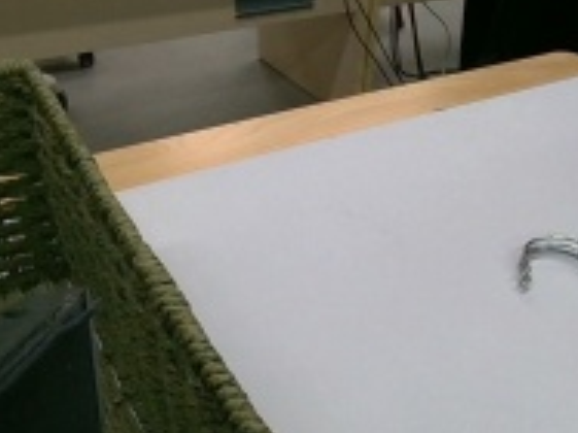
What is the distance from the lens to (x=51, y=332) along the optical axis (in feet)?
0.267

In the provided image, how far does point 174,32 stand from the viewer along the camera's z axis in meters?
1.546

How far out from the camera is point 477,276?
0.389m

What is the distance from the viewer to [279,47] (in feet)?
7.079

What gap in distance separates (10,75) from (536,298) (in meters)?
0.295

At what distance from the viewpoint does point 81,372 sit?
87 millimetres

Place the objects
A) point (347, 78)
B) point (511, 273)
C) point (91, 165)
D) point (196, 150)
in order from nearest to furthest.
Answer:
point (91, 165) → point (511, 273) → point (196, 150) → point (347, 78)

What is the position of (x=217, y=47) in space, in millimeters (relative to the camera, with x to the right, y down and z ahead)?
(-238, -570, 2366)

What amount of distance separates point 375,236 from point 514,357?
12.2 centimetres

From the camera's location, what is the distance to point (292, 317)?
1.174ft

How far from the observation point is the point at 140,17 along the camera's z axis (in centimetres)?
149.1

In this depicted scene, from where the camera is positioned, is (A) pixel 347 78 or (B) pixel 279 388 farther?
(A) pixel 347 78

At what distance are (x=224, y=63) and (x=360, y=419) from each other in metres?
2.064

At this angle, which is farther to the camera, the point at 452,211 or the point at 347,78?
the point at 347,78

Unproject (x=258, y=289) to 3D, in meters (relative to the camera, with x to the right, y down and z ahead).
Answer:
(-0.017, 0.041, 0.377)

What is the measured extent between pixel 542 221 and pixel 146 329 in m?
0.312

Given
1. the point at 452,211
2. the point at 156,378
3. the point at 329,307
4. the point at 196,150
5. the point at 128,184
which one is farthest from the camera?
the point at 196,150

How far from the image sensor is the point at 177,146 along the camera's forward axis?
553mm

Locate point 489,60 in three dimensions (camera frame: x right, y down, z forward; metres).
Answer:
(0.470, -0.362, 1.571)

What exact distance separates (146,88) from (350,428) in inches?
74.85

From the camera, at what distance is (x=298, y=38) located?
80.47 inches

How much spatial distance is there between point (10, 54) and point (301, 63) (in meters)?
0.893

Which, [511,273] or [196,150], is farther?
[196,150]
